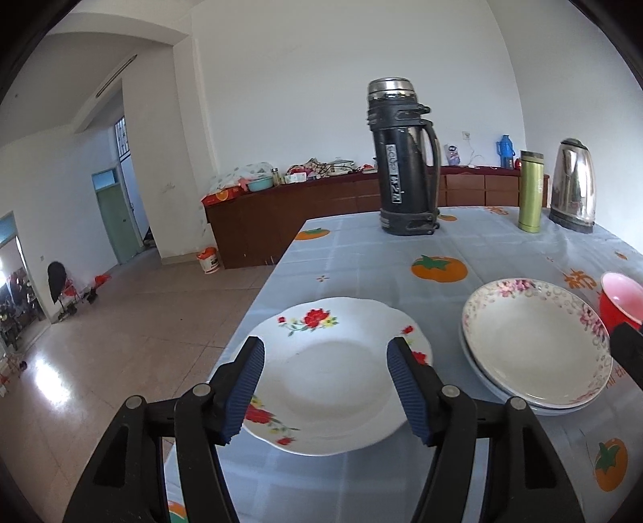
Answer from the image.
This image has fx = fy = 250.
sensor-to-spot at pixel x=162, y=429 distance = 5.8 cm
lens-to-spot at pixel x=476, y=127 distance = 184.1 cm
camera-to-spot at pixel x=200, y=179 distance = 260.7 cm
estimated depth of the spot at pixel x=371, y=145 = 218.9 cm
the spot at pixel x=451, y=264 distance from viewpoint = 35.4 cm
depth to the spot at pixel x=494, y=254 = 35.4 cm
